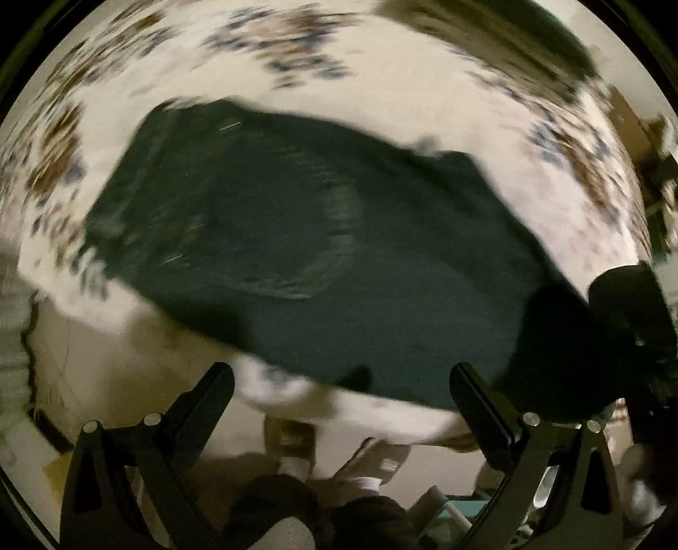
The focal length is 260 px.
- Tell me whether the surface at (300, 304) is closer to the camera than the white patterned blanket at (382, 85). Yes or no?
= yes
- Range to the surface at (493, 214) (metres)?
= 0.198
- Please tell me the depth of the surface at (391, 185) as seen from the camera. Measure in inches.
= 7.3
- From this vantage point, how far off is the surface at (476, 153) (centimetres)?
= 20.5
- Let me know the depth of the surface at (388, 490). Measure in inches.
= 28.5
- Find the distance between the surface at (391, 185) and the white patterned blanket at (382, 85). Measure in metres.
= 0.121
